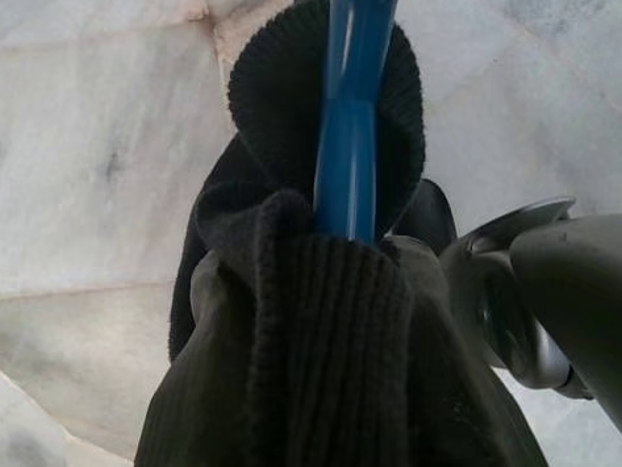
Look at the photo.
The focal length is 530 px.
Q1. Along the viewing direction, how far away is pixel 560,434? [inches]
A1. 25.5 inches

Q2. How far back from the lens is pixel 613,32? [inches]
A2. 23.8 inches

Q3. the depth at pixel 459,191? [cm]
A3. 62.1 centimeters

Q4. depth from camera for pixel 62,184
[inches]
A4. 25.7 inches

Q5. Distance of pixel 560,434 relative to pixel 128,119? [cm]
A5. 65.2 centimeters

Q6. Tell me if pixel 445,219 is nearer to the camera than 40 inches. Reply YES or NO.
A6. YES

